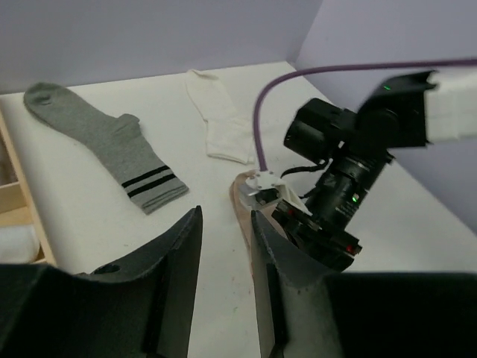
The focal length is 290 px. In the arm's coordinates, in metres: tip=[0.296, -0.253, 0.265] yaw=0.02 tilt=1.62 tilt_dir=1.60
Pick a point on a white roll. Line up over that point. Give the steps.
White roll: pixel (19, 240)
Going straight down, the gripper lands at: (170, 339)
Gap right in the image ≈ -0.176 m
Gap up in the image ≈ 0.068 m
Image right, in the arm's axes = (cos(yaw), sin(yaw)) = (cos(0.02), sin(0.02)) = (1.000, 0.020)
Image up, in the arm's axes = (-sin(yaw), cos(yaw)) = (-0.020, 1.000)
Move = gap right · image right + gap up · image up = -0.176 · (1.000, 0.020) + 0.068 · (-0.020, 1.000) = (-0.177, 0.064) m
Target = tip + move = (0.296, -0.253) + (-0.177, 0.064) = (0.119, -0.189) m
Length of the move = √((-0.177)² + 0.064²) = 0.188 m
Lined up before the move (within 0.02 m)? 0.188 ≥ 0.02, so no
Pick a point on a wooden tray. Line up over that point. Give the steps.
Wooden tray: pixel (17, 204)
Going straight down, the gripper lands at: (170, 339)
Gap right in the image ≈ -0.214 m
Gap up in the image ≈ 0.130 m
Image right, in the arm's axes = (cos(yaw), sin(yaw)) = (cos(0.02), sin(0.02)) = (1.000, 0.020)
Image up, in the arm's axes = (-sin(yaw), cos(yaw)) = (-0.020, 1.000)
Move = gap right · image right + gap up · image up = -0.214 · (1.000, 0.020) + 0.130 · (-0.020, 1.000) = (-0.217, 0.126) m
Target = tip + move = (0.296, -0.253) + (-0.217, 0.126) = (0.079, -0.127) m
Length of the move = √((-0.217)² + 0.126²) = 0.251 m
Lined up before the move (within 0.02 m)? 0.251 ≥ 0.02, so no
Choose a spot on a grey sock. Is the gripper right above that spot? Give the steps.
Grey sock: pixel (115, 139)
Going straight down, the gripper lands at: (170, 339)
Gap right in the image ≈ -0.137 m
Gap up in the image ≈ 0.277 m
Image right, in the arm's axes = (cos(yaw), sin(yaw)) = (cos(0.02), sin(0.02)) = (1.000, 0.020)
Image up, in the arm's axes = (-sin(yaw), cos(yaw)) = (-0.020, 1.000)
Move = gap right · image right + gap up · image up = -0.137 · (1.000, 0.020) + 0.277 · (-0.020, 1.000) = (-0.143, 0.274) m
Target = tip + move = (0.296, -0.253) + (-0.143, 0.274) = (0.153, 0.021) m
Length of the move = √((-0.143)² + 0.274²) = 0.309 m
Lined up (within 0.02 m)? 0.309 ≥ 0.02, so no
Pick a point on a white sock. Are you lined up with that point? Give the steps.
White sock: pixel (229, 128)
Going straight down, the gripper lands at: (170, 339)
Gap right in the image ≈ 0.051 m
Gap up in the image ≈ 0.372 m
Image right, in the arm's axes = (cos(yaw), sin(yaw)) = (cos(0.02), sin(0.02)) = (1.000, 0.020)
Image up, in the arm's axes = (-sin(yaw), cos(yaw)) = (-0.020, 1.000)
Move = gap right · image right + gap up · image up = 0.051 · (1.000, 0.020) + 0.372 · (-0.020, 1.000) = (0.044, 0.373) m
Target = tip + move = (0.296, -0.253) + (0.044, 0.373) = (0.340, 0.120) m
Length of the move = √(0.044² + 0.373²) = 0.376 m
Lined up (within 0.02 m)? 0.376 ≥ 0.02, so no
